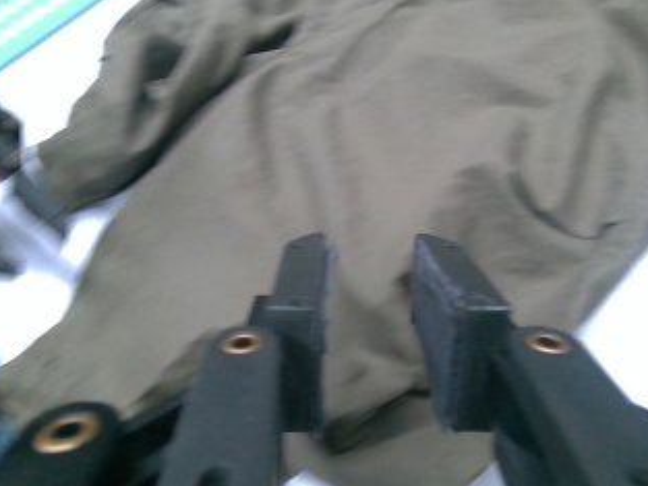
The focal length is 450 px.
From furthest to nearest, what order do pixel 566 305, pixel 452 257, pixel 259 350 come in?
pixel 566 305 → pixel 452 257 → pixel 259 350

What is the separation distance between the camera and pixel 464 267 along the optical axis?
88 millimetres

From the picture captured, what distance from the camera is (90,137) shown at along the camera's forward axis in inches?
11.18

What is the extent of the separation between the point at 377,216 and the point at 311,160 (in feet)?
0.21

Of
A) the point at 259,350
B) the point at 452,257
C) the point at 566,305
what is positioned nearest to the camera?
the point at 259,350

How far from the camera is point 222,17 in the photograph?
1.015ft

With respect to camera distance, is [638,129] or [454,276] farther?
[638,129]

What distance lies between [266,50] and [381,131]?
11.6 centimetres

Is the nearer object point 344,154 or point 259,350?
point 259,350

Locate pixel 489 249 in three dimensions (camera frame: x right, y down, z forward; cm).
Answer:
(7.7, 0.3, 20.6)

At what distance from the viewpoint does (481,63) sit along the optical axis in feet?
0.95

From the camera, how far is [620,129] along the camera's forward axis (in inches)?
9.09

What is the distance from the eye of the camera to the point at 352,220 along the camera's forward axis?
0.813ft

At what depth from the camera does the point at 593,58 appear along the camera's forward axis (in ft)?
0.86

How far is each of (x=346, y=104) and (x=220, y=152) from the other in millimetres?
89

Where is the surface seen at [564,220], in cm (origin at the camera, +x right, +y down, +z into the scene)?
(11.0, -1.0, 20.3)

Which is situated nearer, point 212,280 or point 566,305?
point 566,305

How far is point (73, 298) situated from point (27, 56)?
0.33 metres

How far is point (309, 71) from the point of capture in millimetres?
311

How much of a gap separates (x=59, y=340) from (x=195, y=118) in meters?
0.16

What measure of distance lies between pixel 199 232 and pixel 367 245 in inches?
4.03

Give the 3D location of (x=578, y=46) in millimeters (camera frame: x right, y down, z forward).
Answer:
(157, -121, 271)

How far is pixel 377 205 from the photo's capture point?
0.814ft
